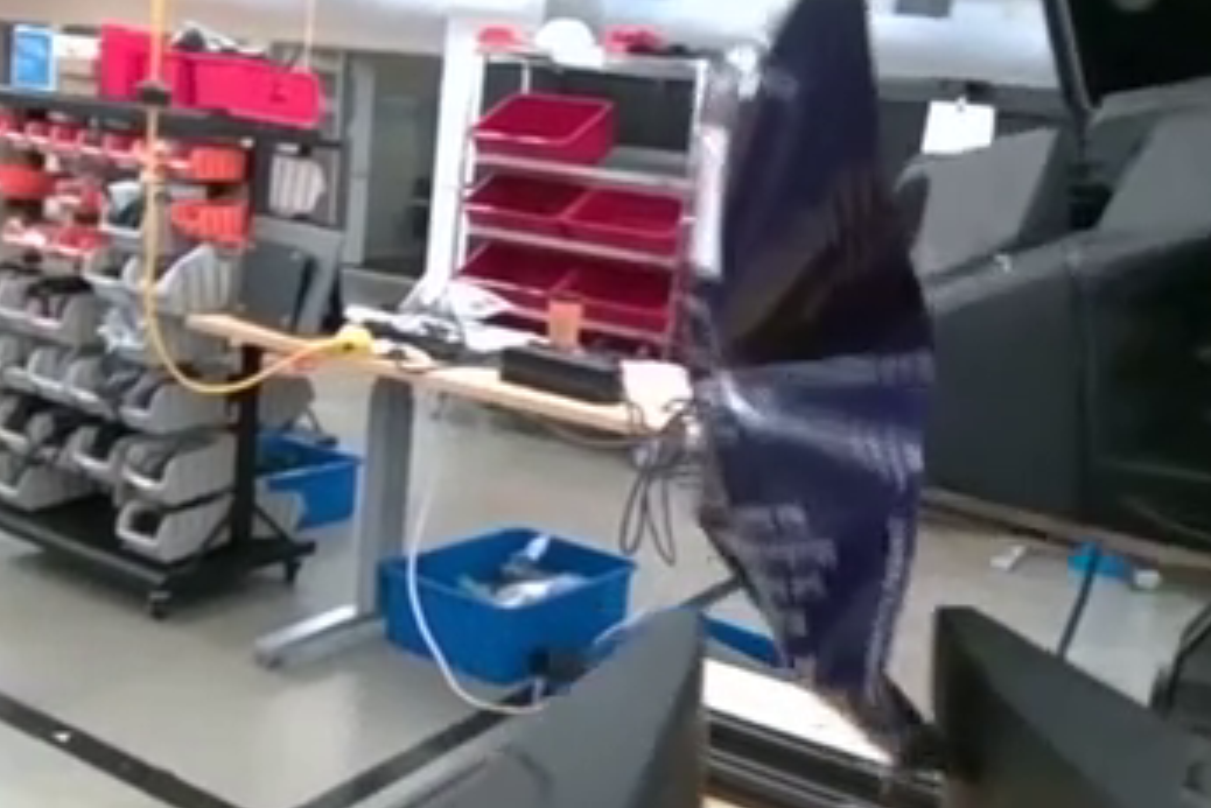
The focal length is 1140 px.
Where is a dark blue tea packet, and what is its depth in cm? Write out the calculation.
Location: (806, 316)
Endpoints: (691, 362), (932, 362)
Span in the image = 932 - 691 = 241 px
Real span ≈ 2.0 cm
Depth = focal length × real span / span in the image = 1140 × 2.0 / 241 = 9.5 cm
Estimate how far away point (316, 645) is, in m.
2.713
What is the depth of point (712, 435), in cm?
9.8
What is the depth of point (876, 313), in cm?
9.3
